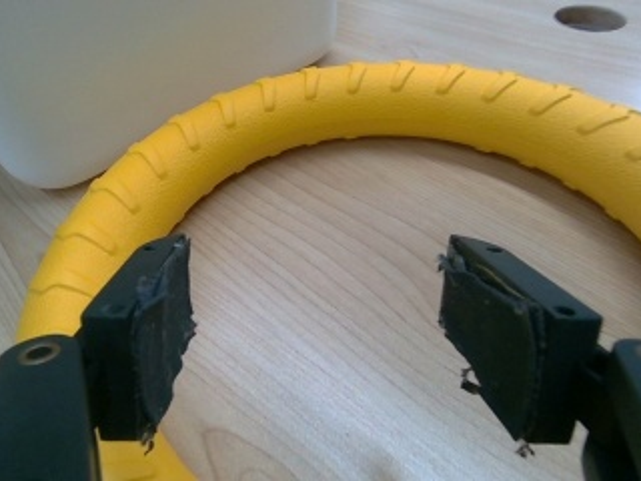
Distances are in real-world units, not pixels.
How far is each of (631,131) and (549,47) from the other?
168 millimetres

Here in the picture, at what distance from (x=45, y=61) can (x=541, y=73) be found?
306 mm

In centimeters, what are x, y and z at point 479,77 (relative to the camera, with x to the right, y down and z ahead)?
(8.1, -8.4, 23.2)

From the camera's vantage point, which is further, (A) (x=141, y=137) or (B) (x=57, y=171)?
(A) (x=141, y=137)

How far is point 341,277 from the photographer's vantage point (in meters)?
0.200

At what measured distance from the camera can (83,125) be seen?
0.214 meters

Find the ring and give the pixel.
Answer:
(417, 103)

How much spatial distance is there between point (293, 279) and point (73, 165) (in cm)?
13.7

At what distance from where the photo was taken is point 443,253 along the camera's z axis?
0.688 feet

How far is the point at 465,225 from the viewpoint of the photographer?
0.724 ft

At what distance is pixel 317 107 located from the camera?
23.3 cm

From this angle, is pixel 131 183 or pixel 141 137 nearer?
pixel 131 183

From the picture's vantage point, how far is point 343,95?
0.234 meters

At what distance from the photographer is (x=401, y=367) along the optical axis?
0.566 ft

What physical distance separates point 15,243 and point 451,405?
0.223 metres

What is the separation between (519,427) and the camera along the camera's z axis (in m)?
0.078

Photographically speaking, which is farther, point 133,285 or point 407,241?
point 407,241

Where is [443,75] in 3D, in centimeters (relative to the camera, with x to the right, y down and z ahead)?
(6.4, -8.6, 23.4)
